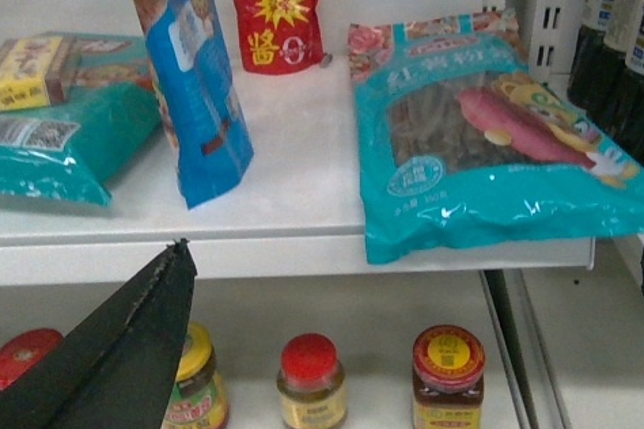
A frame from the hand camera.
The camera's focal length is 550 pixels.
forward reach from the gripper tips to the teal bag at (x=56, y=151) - 25.0 cm
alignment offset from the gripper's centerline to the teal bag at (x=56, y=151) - Left by 22.0 cm, down by 12.6 cm
